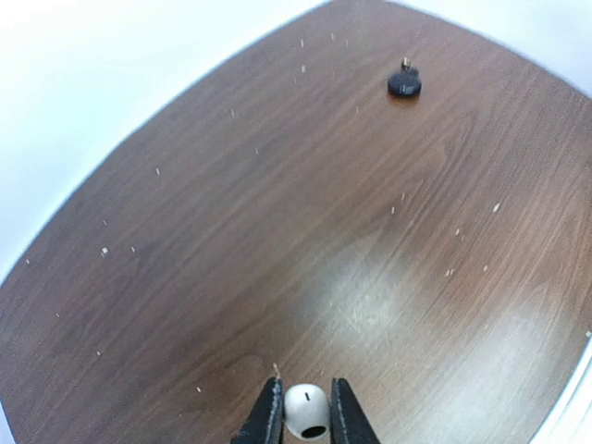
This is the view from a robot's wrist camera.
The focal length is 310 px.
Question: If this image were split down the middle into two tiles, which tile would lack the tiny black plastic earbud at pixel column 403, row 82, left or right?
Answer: left

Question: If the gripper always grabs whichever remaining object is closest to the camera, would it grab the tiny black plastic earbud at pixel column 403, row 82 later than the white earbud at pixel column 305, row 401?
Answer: yes

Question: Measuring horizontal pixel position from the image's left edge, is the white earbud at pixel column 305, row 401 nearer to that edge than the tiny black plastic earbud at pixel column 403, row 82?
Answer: yes

